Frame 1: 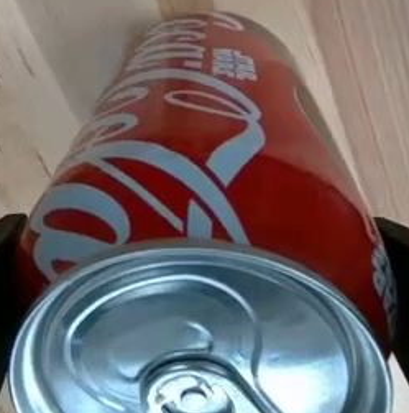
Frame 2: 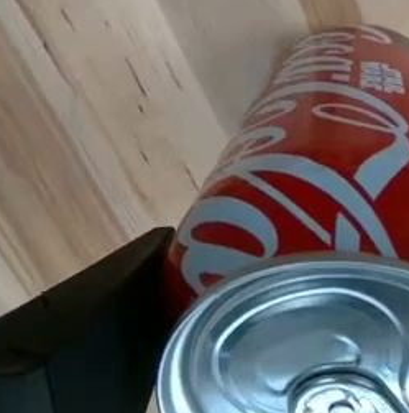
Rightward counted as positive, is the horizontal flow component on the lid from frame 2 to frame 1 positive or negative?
negative

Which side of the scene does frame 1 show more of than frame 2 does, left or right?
right

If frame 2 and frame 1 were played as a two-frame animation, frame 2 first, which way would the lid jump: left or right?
left

